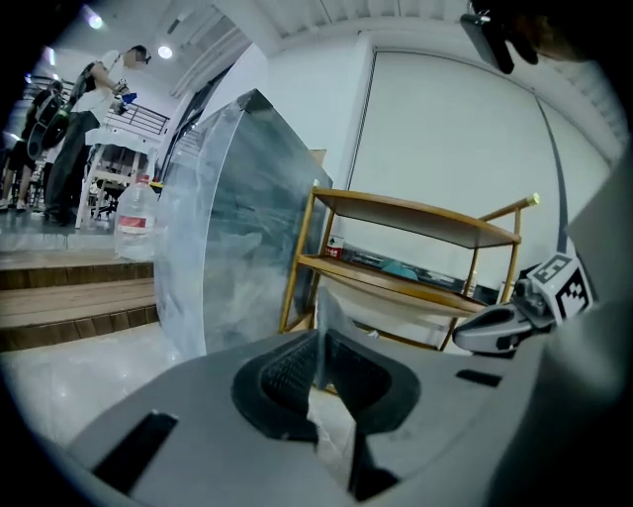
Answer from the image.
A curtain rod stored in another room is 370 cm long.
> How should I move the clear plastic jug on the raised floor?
Grip it firmly near the neck and support its base, keeping it upright in case it has liquid in it.
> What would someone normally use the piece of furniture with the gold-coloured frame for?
It is normally used for holding or displaying things on its shelves.
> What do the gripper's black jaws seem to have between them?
A thin, translucent piece of material
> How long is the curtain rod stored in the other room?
The curtain rod is 370 cm long.
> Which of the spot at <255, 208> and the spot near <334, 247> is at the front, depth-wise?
the spot at <255, 208>
